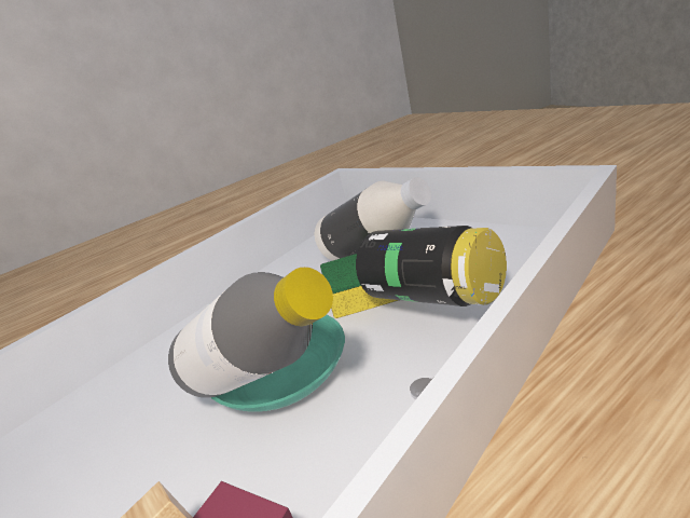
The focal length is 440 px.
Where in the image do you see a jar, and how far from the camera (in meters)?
(433, 264), 0.337 meters

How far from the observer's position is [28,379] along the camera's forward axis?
0.42 m

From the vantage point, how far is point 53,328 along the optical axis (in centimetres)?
43.5

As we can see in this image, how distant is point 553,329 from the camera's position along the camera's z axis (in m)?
0.36

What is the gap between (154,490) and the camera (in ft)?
0.71

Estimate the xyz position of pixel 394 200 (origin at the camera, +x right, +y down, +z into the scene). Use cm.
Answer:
(5.1, -6.1, 45.3)

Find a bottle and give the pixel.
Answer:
(249,331)

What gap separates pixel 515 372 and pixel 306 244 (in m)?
0.40

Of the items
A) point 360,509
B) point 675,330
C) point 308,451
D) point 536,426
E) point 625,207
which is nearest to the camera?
point 360,509

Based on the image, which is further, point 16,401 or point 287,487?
point 16,401

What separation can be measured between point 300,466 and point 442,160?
0.71 m

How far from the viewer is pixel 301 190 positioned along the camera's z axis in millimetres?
658

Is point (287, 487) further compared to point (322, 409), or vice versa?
point (322, 409)

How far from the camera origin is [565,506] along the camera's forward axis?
0.24m

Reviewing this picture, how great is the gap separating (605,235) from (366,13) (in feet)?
3.54

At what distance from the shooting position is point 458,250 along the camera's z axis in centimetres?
32.6

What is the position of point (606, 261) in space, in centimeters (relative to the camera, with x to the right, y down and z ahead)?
(26.2, 0.3, 44.0)

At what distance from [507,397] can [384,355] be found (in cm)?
11.5

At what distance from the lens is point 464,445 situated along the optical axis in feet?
0.85
